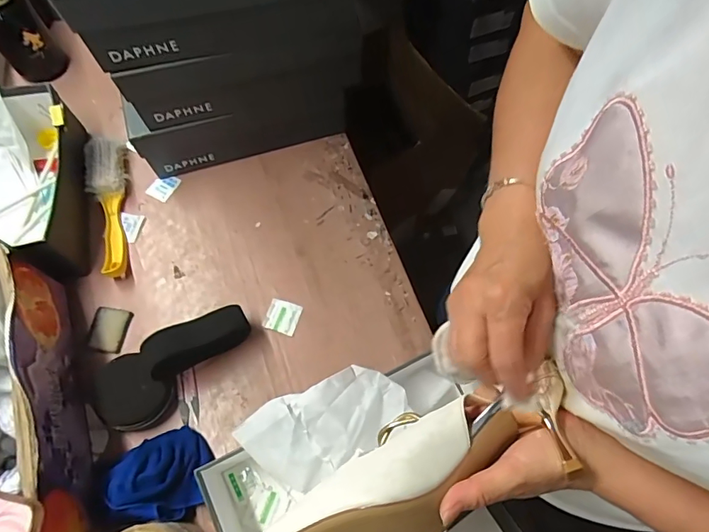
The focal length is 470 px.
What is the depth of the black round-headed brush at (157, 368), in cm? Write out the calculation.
Opposite edges: (96, 414), (248, 320)
True size across the line of sight ~ 21.9 cm
Size in pixels = sqrt((248 - 96)**2 + (414 - 320)**2) = 179 px
Depth = focal length * true size / size in pixels = 470 * 21.9 / 179 = 57.5 cm
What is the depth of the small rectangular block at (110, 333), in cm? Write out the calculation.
Opposite edges: (116, 308), (100, 352)
True size across the line of sight ~ 6.3 cm
Size in pixels = sqrt((116 - 100)**2 + (352 - 308)**2) = 47 px
Depth = focal length * true size / size in pixels = 470 * 6.3 / 47 = 63.0 cm
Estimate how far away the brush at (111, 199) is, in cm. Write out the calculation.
Opposite edges: (105, 138), (108, 277)
True size across the line of sight ~ 20.0 cm
Size in pixels = sqrt((108 - 105)**2 + (277 - 138)**2) = 139 px
Depth = focal length * true size / size in pixels = 470 * 20.0 / 139 = 67.6 cm
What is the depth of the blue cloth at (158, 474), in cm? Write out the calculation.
Opposite edges: (103, 492), (201, 492)
True size across the line of sight ~ 11.2 cm
Size in pixels = 201 - 103 = 98 px
Depth = focal length * true size / size in pixels = 470 * 11.2 / 98 = 53.7 cm
